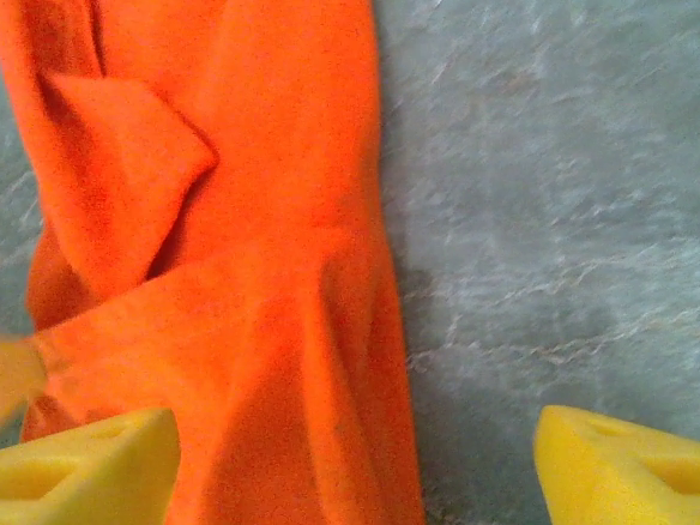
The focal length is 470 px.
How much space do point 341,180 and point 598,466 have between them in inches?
4.17

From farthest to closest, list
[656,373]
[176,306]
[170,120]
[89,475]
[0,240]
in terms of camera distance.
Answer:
[0,240]
[170,120]
[176,306]
[656,373]
[89,475]

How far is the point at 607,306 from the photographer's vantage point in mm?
126

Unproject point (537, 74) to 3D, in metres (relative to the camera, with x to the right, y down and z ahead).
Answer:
(0.058, -0.058, 0.142)

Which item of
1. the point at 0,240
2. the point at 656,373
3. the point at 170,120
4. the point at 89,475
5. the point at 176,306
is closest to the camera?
the point at 89,475

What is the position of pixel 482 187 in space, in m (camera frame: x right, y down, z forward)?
(0.041, -0.023, 0.144)

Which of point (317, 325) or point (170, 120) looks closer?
point (317, 325)

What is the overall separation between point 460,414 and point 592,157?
83 mm

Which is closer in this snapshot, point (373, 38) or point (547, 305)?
point (547, 305)

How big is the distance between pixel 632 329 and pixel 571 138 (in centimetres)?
5.6

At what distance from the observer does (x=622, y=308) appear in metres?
0.125

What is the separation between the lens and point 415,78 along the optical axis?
15.7 centimetres

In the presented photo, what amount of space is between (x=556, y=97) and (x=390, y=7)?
0.069 metres

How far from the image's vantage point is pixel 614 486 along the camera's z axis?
0.220 ft

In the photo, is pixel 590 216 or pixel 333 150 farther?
pixel 333 150

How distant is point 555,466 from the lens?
3.38 inches

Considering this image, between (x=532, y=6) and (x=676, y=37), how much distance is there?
42 millimetres

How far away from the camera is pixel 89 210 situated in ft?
0.561

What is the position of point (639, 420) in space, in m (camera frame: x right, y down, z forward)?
(0.075, 0.041, 0.120)

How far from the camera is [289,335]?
0.132 m

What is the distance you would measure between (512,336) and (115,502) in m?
0.105

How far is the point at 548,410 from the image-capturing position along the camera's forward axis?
0.292 ft

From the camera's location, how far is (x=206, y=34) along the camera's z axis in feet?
0.602
